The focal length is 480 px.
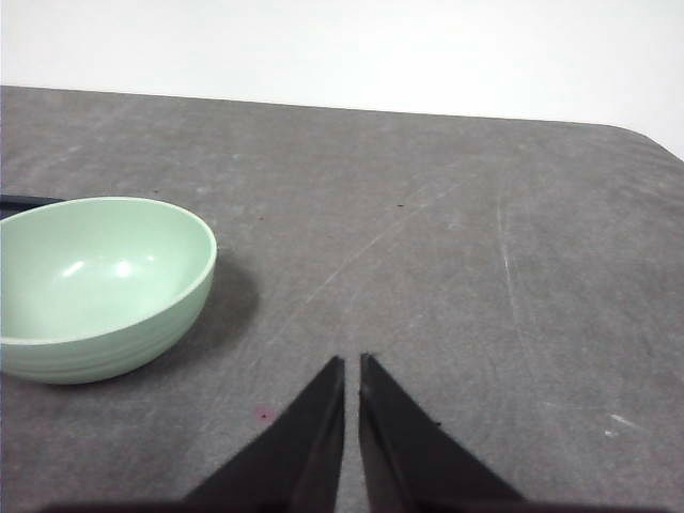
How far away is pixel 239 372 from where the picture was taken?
0.276 m

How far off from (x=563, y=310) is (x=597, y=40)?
486 millimetres

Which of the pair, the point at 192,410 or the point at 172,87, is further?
the point at 172,87

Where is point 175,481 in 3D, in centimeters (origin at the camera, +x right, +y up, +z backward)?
(-7.9, -10.2, -21.9)

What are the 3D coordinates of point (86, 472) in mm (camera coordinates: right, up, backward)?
(-120, -99, -220)

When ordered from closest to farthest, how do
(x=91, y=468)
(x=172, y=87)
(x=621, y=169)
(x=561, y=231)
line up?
(x=91, y=468)
(x=561, y=231)
(x=621, y=169)
(x=172, y=87)

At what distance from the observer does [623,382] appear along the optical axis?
0.290 meters

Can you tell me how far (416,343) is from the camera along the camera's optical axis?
306 millimetres

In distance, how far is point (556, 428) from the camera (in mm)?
259

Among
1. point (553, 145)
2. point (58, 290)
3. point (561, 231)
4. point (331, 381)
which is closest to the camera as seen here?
point (331, 381)

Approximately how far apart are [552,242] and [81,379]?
0.366m

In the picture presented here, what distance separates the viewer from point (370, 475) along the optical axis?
101mm

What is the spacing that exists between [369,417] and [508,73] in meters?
0.680

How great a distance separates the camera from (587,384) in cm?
28.7

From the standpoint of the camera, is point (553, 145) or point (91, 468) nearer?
point (91, 468)

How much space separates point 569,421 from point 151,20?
660 millimetres

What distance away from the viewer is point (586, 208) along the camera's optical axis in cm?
48.2

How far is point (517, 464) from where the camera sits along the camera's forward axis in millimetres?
239

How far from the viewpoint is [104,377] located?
0.244m

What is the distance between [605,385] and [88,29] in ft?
2.335

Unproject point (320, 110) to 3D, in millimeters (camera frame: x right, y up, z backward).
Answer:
(-44, 205, -685)

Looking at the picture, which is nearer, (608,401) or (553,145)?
(608,401)

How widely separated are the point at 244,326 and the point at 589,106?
628mm
